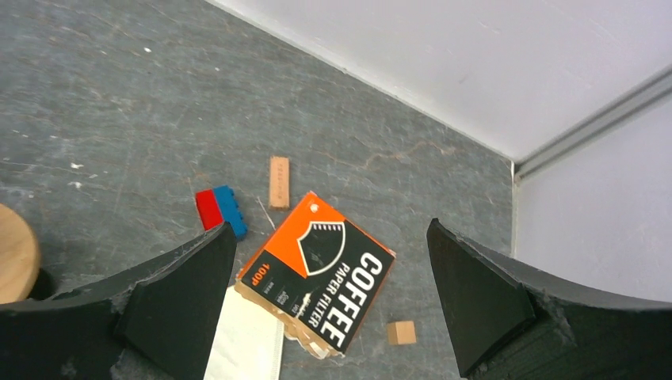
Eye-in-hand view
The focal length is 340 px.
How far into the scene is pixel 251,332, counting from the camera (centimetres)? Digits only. 37
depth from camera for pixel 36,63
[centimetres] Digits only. 43
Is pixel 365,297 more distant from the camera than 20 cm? yes
